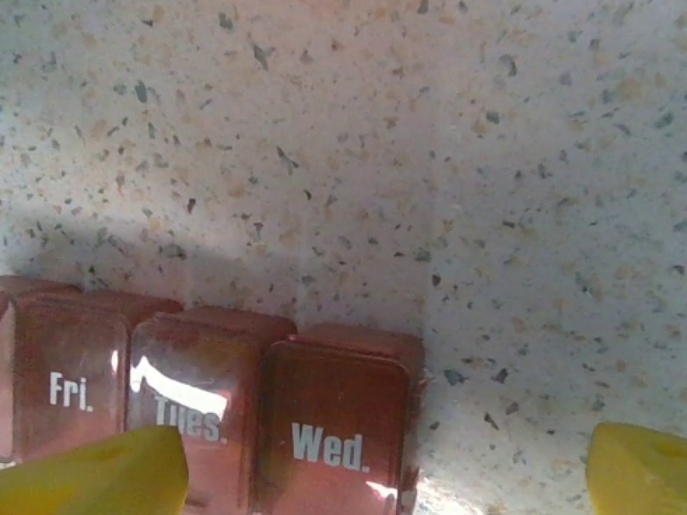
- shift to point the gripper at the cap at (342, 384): left by 0.8 cm, up by 0.6 cm
